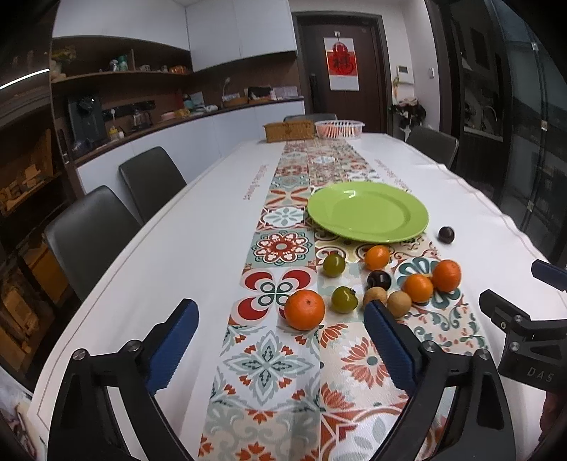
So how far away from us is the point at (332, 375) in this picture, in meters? I'd estimate 0.164 meters.
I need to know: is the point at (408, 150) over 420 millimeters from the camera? yes
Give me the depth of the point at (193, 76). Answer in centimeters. Depth: 165.4 centimeters.
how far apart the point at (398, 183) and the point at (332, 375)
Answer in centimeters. approx 47.6 centimeters
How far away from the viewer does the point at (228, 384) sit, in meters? Around 0.167 meters.
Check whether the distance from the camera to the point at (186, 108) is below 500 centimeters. yes
